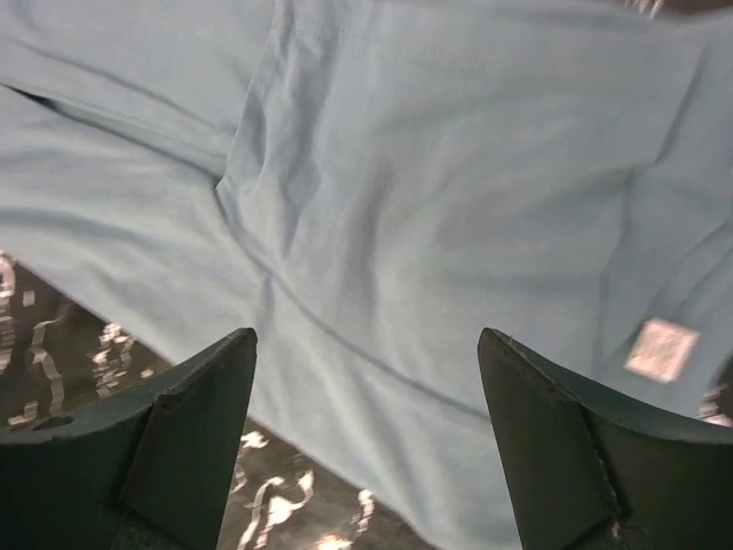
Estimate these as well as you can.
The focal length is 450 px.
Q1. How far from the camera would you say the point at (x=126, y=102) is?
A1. about 10.2 inches

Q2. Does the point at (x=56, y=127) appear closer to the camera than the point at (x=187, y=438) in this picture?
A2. no

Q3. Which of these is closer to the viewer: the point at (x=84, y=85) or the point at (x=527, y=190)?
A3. the point at (x=527, y=190)

